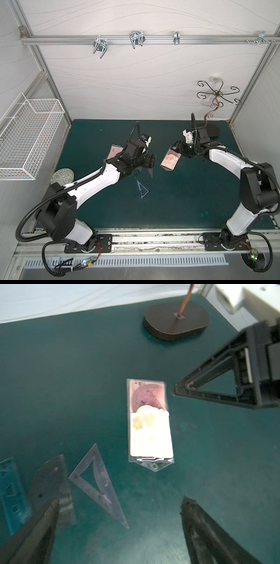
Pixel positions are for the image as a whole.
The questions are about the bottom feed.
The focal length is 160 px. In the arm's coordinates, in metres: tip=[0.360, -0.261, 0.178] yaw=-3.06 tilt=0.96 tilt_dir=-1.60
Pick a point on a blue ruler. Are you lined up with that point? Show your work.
Blue ruler: at (11, 493)
Going straight down, the gripper lands at: (104, 509)
Offset right in the picture ≈ -0.136 m
Offset up in the picture ≈ 0.020 m
Picture right, in the arm's axes = (cos(yaw), sin(yaw)) = (cos(-3.06), sin(-3.06)) = (-0.997, -0.082)
Picture up, in the arm's axes = (-sin(yaw), cos(yaw)) = (0.082, -0.997)
Move = offset right · picture right + offset up · picture up = -0.136 · (-0.997, -0.082) + 0.020 · (0.082, -0.997) = (0.137, -0.009) m
Goal = tip + move = (0.360, -0.261) + (0.137, -0.009) = (0.497, -0.270) m
Length of the move = √(0.137² + (-0.009)²) = 0.137 m
Lined up (within 0.02 m)? 0.137 ≥ 0.02, so no
